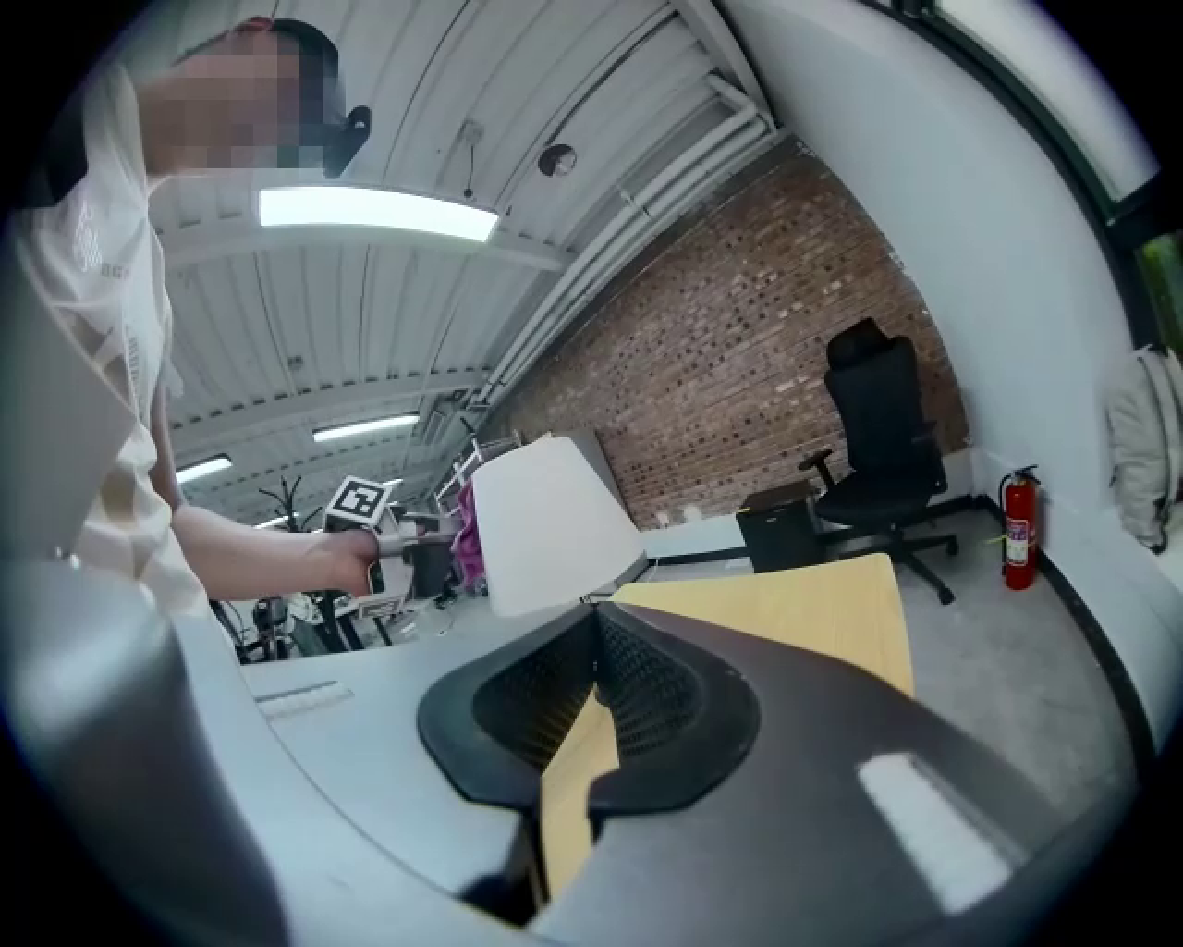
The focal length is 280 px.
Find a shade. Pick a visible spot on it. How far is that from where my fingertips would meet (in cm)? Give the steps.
Where the fingertips would meet: pixel (580, 597), depth ≈ 10.7 cm
Shade: pixel (557, 533), depth ≈ 27.6 cm
Forward = object depth - fingertip depth = 27.6 - 10.7 = 16.9 cm
Right of the fingertips ≈ -3.4 cm
Down from the fingertips ≈ 1.6 cm
Distance = √(forward² + right² + down²) = √(16.9² + (-3.4)² + 1.6²) = 17.3 cm
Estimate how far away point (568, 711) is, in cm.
8.1
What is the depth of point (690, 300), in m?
1.778
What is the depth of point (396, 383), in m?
2.605
